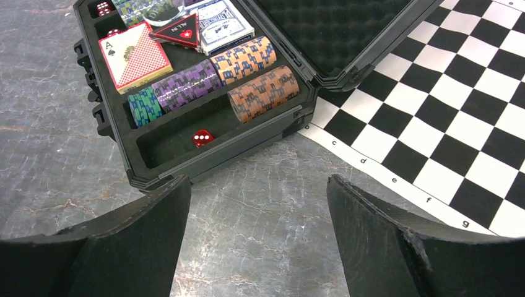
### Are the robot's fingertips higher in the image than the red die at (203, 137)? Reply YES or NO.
NO

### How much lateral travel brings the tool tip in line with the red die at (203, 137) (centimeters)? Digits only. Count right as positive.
-5.7

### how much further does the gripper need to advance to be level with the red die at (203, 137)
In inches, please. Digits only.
3.9

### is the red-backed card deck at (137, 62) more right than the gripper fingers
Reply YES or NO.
NO

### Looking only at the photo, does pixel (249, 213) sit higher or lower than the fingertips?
lower

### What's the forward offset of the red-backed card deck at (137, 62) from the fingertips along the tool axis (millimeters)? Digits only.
189

